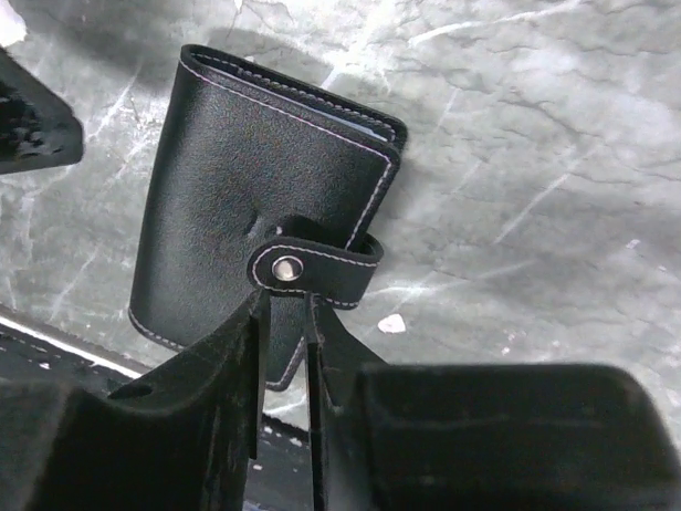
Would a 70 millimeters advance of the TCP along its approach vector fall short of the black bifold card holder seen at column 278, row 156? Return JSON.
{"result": false}
